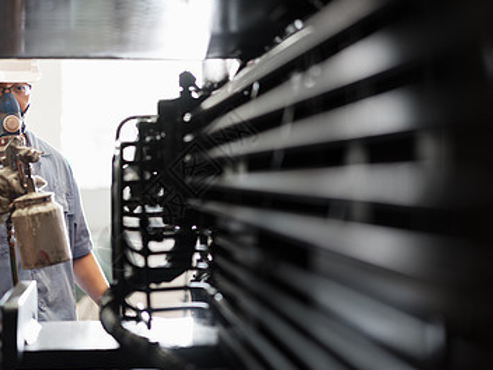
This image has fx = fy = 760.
Depth-wise, which is further back, the spot at pixel (488, 307) or the spray gun?
A: the spot at pixel (488, 307)
B: the spray gun
B
Depth-wise, which is further back, the spot at pixel (439, 13) or the white hard hat?
A: the spot at pixel (439, 13)
B: the white hard hat
B
Depth-wise, which is further back, the spot at pixel (181, 188) or the respirator mask?
A: the respirator mask
B: the spot at pixel (181, 188)
A
Work out how far the spot at pixel (7, 314) is from the camera's viewpoint.
A: 2.7 feet
B: 4.2 feet
B
